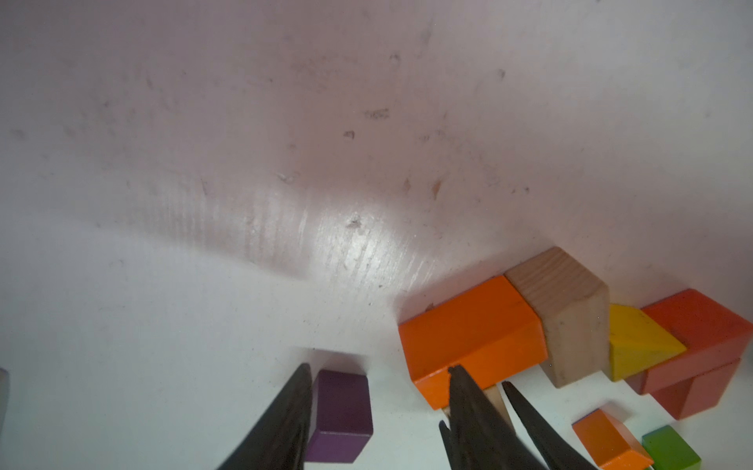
Input: Range to the orange brick located at column 482, row 331?
(a) 4.5 in
(b) 6.8 in
(c) 10.3 in
Output: (a)
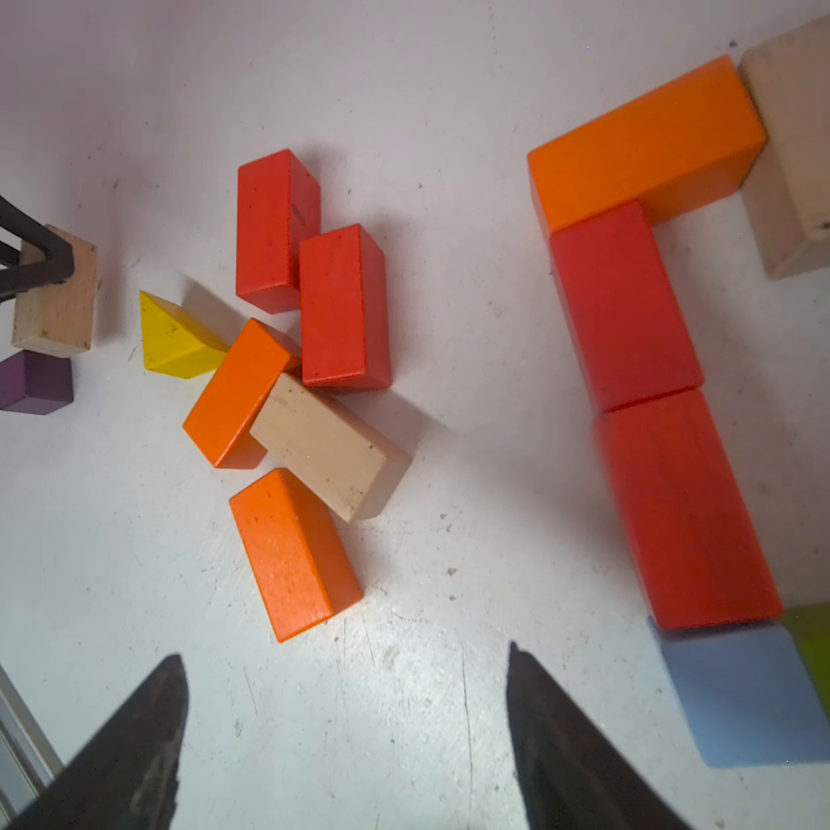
Input: Range to the long orange brick located at column 670, row 151?
(a) 1.7 in
(b) 5.7 in
(c) 3.1 in
Output: (b)
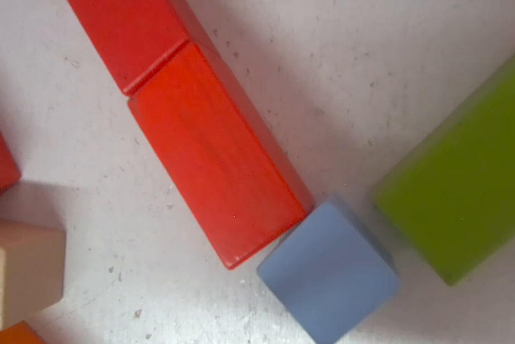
Input: Range to the light blue block located at column 328, row 272?
(a) 0.5 in
(b) 2.0 in
(c) 1.0 in
(d) 4.2 in
Output: (d)
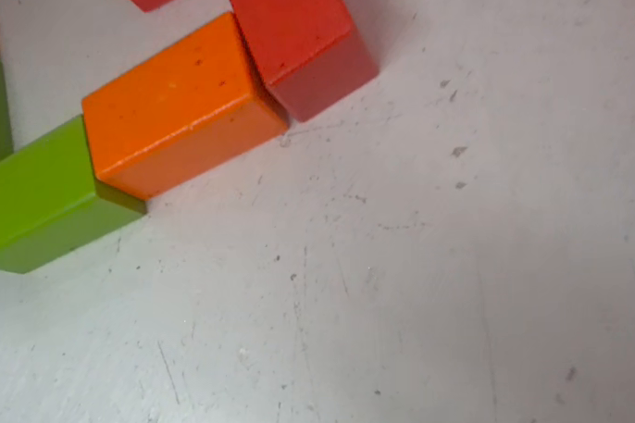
Input: Range to the green brick located at column 33, row 205?
(a) 34.0 in
(b) 8.6 in
(c) 17.1 in
(d) 67.6 in
Output: (b)
